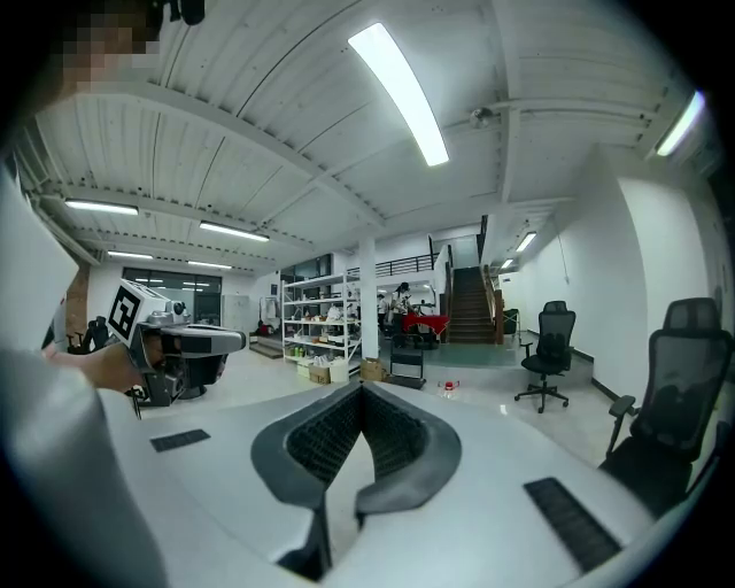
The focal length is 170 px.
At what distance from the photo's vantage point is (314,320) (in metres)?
3.26

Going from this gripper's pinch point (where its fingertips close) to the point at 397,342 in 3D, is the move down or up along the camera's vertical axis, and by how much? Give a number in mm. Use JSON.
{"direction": "down", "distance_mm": 996}

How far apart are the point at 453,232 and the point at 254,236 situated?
8.97 meters

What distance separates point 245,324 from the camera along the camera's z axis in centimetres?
549.0

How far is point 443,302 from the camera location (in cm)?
421.2

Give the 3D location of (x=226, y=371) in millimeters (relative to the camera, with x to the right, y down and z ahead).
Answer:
(-2893, 1514, 2894)

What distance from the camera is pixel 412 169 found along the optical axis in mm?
1767

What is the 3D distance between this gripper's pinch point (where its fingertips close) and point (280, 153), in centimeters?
206.2

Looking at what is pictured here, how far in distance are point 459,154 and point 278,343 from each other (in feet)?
19.28

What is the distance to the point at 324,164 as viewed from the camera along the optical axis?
1.67m

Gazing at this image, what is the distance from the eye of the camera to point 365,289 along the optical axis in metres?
3.17

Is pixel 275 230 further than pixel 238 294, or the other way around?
pixel 238 294

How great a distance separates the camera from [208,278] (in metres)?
4.67

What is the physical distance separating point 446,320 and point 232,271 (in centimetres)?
673.3

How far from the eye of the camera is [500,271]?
200.45 inches

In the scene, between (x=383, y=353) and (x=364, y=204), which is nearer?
(x=364, y=204)

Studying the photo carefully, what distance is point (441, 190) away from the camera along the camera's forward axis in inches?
83.38

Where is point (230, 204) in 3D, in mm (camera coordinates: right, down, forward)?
(-2090, -1442, 2087)

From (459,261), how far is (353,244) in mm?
6898

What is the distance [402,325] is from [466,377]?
186.2cm

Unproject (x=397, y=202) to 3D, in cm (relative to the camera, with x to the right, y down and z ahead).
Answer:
(49.2, -149.4, 248.8)

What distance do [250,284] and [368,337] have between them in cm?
517.2

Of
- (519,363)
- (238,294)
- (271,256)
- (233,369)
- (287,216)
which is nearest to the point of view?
(519,363)

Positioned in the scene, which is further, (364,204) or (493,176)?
(364,204)

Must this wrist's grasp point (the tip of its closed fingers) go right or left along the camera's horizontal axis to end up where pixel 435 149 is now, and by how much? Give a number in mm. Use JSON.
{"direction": "right", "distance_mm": 558}

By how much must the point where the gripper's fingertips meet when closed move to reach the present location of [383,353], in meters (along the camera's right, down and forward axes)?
(0.365, 1.120, 3.533)

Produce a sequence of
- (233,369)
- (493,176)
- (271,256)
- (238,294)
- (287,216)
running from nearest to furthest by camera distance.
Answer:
(493,176), (287,216), (233,369), (271,256), (238,294)
